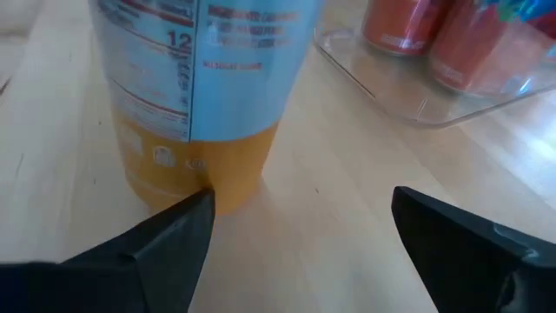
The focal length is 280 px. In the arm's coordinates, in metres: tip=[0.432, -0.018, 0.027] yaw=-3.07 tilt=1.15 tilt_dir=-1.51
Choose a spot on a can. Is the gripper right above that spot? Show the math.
Can: pixel (195, 96)
Where the gripper would land: (298, 243)
Offset right in the picture ≈ -0.035 m
Offset up in the picture ≈ 0.003 m
Picture right, in the arm's axes = (cos(yaw), sin(yaw)) = (cos(-3.07), sin(-3.07)) = (-0.997, -0.072)
Picture up, in the arm's axes = (-sin(yaw), cos(yaw)) = (0.072, -0.997)
Move = offset right · picture right + offset up · picture up = -0.035 · (-0.997, -0.072) + 0.003 · (0.072, -0.997) = (0.035, 0.000) m
Goal = tip + move = (0.432, -0.018) + (0.035, 0.000) = (0.467, -0.018) m
Length of the move = √(0.035² + 0.000²) = 0.035 m
Lined up (within 0.02 m)? 0.035 ≥ 0.02, so no
